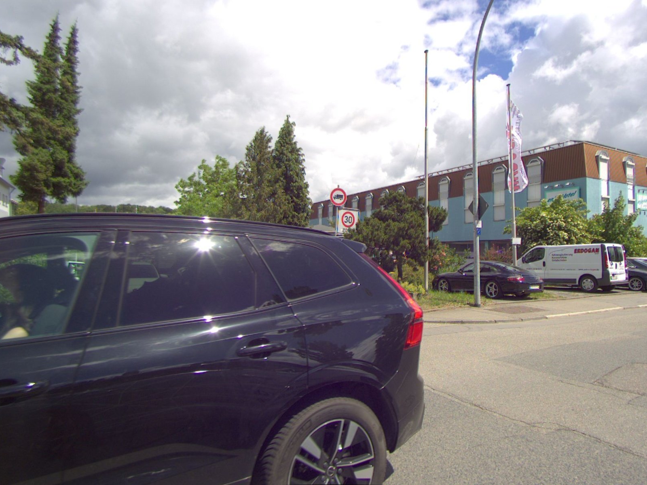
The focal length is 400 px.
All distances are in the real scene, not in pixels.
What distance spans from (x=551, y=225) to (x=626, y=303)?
13.2m

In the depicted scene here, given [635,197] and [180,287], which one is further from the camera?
[635,197]

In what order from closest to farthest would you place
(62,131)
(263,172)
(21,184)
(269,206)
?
(62,131), (21,184), (269,206), (263,172)

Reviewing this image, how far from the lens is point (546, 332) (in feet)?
25.6

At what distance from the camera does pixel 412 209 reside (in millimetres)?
13503

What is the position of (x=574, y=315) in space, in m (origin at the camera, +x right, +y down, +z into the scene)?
(6.46, 1.80, 10.04)

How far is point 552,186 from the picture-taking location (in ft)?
114

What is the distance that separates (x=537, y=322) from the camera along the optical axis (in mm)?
9085

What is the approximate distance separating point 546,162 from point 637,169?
10659mm

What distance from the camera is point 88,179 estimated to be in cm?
1948

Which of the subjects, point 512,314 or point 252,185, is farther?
point 252,185

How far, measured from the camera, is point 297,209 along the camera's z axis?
31.2 m

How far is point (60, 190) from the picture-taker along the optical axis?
60.3ft

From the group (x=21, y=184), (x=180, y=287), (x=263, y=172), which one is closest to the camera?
(x=180, y=287)

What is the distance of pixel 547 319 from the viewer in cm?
942

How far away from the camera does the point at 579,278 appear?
1636 centimetres

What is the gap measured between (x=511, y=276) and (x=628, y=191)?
33.3m

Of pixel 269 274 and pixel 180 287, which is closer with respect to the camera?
pixel 269 274

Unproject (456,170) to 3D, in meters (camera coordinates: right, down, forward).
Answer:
(15.31, -7.97, 45.28)

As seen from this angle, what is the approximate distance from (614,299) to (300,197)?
21874 mm

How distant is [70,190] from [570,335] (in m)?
20.2

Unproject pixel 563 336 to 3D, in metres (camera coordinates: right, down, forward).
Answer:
(4.49, 1.69, 7.29)

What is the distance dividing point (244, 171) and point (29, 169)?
46.7 ft
